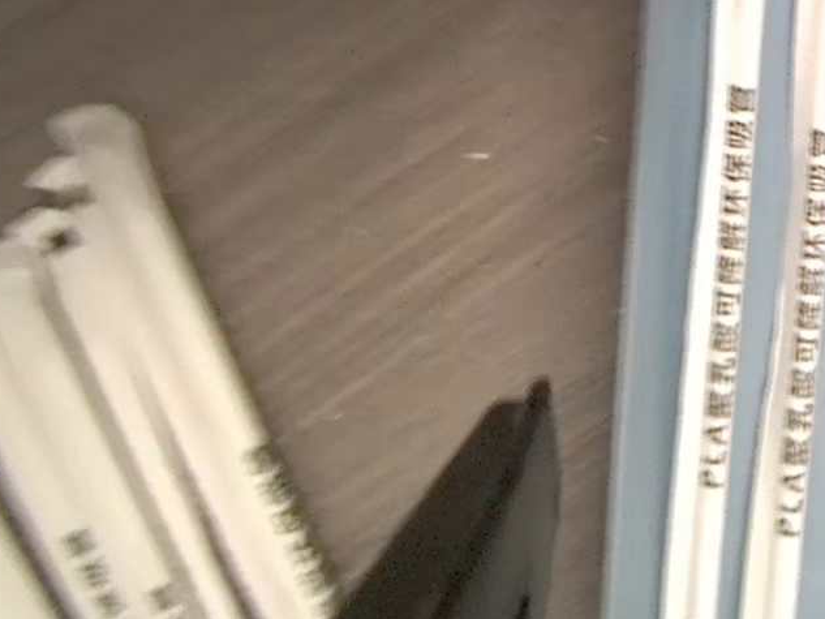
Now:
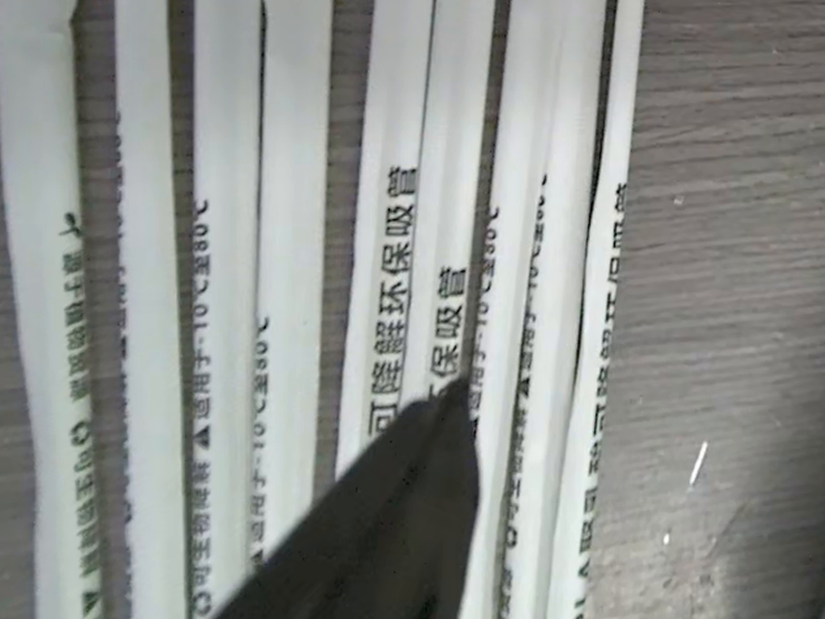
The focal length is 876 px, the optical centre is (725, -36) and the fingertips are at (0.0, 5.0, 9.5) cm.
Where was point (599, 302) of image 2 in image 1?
[282, 555]
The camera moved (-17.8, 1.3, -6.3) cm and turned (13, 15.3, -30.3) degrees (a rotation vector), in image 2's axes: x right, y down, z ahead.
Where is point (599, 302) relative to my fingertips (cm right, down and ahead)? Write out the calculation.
Same point in image 1: (282, 555)
Lens distortion: small
Without the rotation = (282, 555) rotated by (-13, -15.3, 30.3) degrees = (-668, 560)
Shift in x = -668 − 599 = -1267 px
Pixels from centre = -668 − 725 = -1393 px
Depth = (focal length × move right − pixels from centre × move ahead) ÷ shift = (876 × (-17.8) − (-1393) × (-6.3)) ÷ (-1267) = (-15592.8 − 8775.9) ÷ (-1267) = -24368.7 ÷ (-1267) = 19.2 cm
Right of the camera ≈ -2.8 cm
Down from the camera ≈ 7.0 cm
Offset = (right, down, depth) − fingertips = (-2.8, 7.0, 19.2) − (0.0, 5.0, 9.5) = (-2.8, 2.0, 9.7) cm
Between the fingers? no
